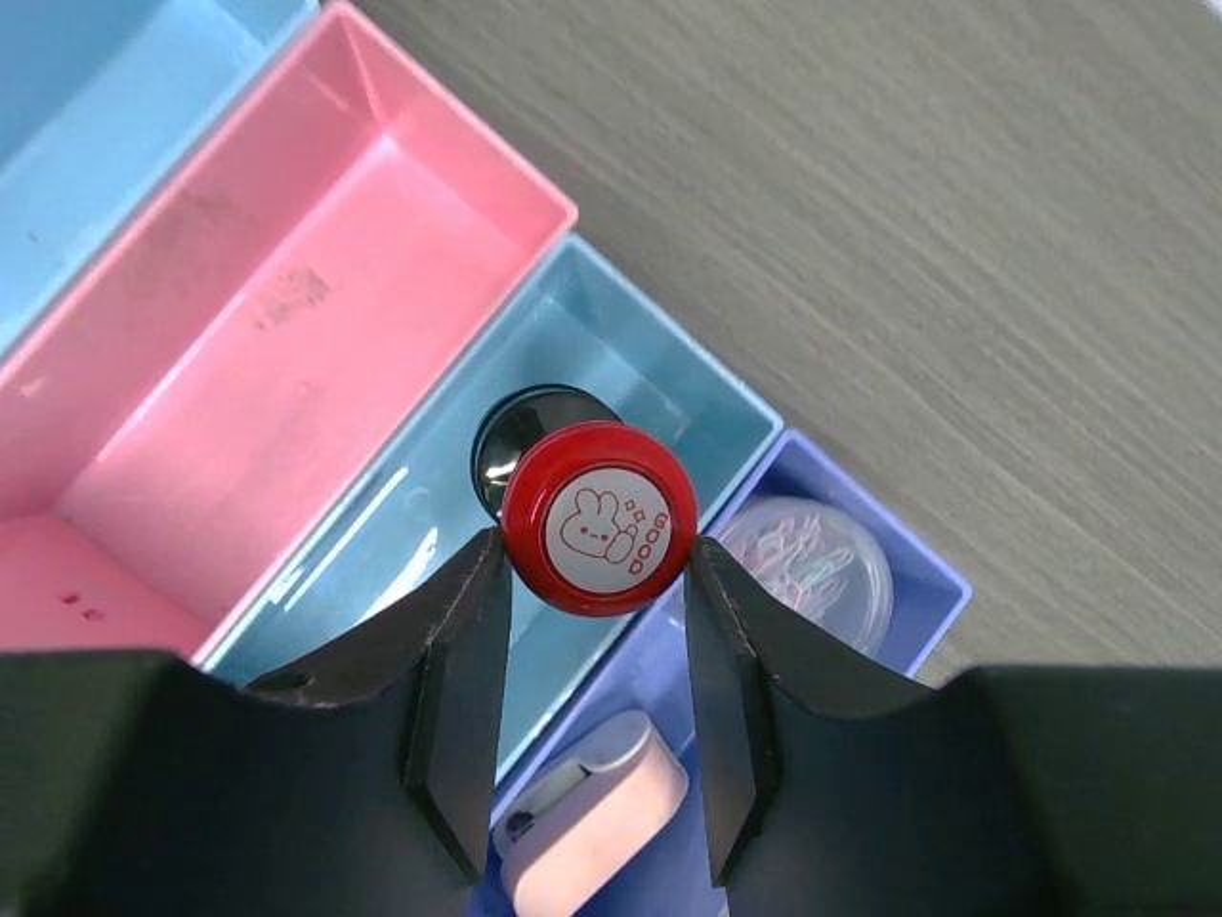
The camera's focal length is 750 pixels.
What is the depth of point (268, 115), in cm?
18.2
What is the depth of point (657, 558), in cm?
13.4
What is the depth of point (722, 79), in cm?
26.1
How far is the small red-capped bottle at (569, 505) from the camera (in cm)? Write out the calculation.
Real size ≈ 3.3 cm
Endpoints: (505, 537), (671, 455)
Apparent size = sqrt((671 - 505)^2 + (537 - 455)^2) = 185 px
Distance from the camera = focal length * real size / apparent size = 750 * 3.3 / 185 = 13.4 cm
